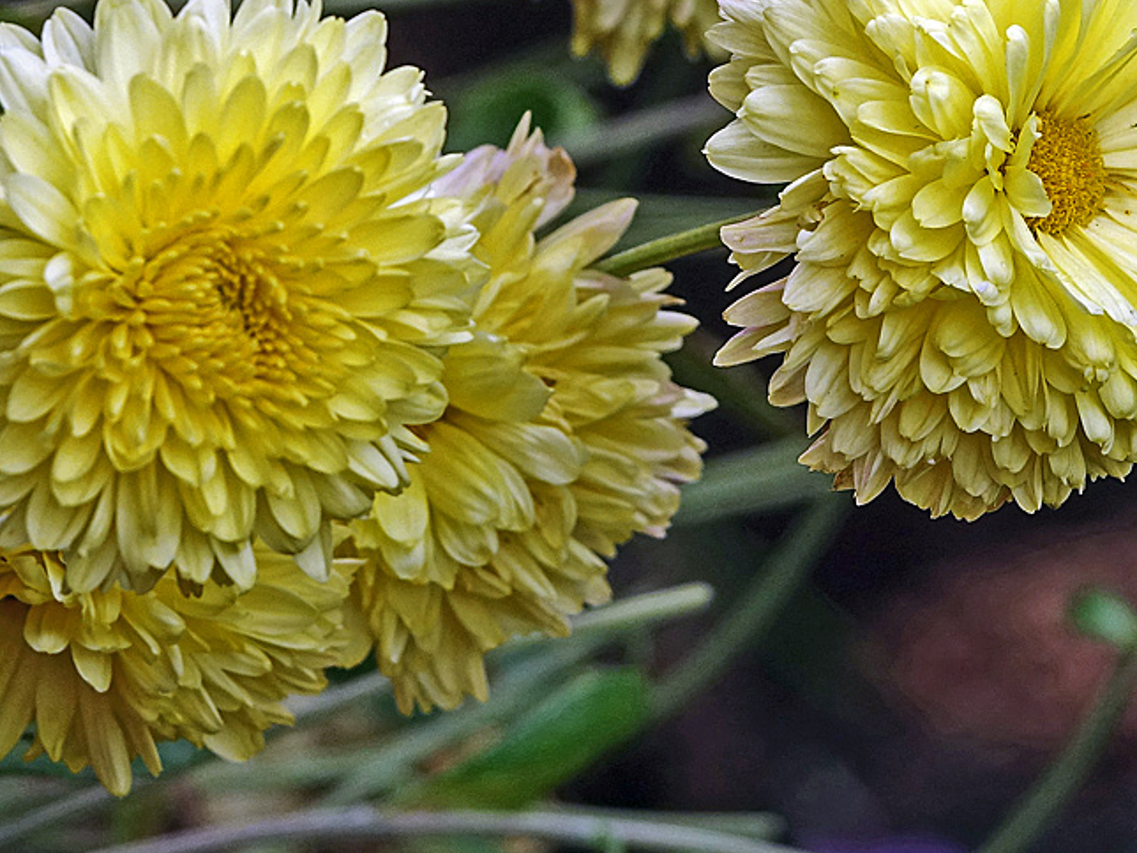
1. What is the direct line distance between the curved stem at x=525, y=818 and the green leaf at x=548, y=742? Tell me briefly.
1.2 centimetres or so.
2. Which one is less deep in the scene, the green leaf at x=548, y=742 or the flower cluster at x=223, y=400? Tell me briefly.
The flower cluster is closer to the camera.
